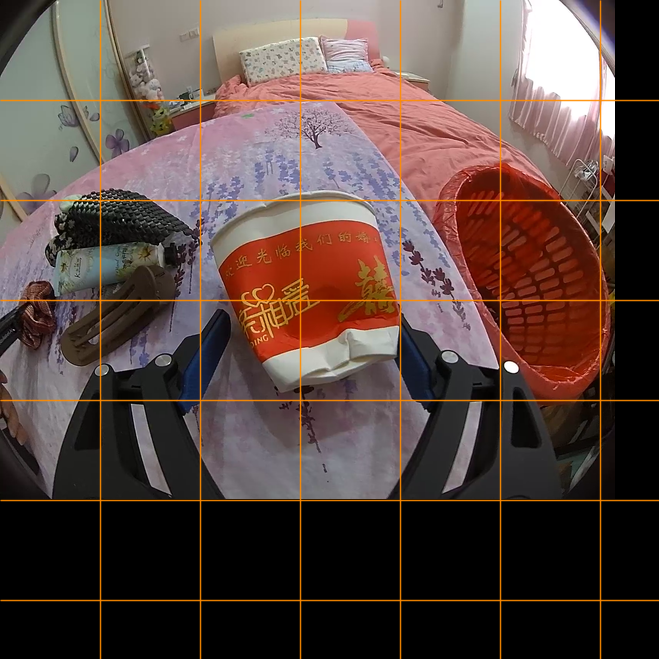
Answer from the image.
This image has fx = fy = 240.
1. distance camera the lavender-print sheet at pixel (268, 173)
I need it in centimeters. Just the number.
20.8
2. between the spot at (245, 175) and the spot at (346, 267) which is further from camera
spot at (245, 175)
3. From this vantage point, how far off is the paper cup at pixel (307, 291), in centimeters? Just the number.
9.0
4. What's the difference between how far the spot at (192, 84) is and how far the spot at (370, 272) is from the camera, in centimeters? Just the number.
142.7
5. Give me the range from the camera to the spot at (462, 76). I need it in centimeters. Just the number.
169.6
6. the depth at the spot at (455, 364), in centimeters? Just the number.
6.4
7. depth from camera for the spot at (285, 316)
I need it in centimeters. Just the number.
8.9
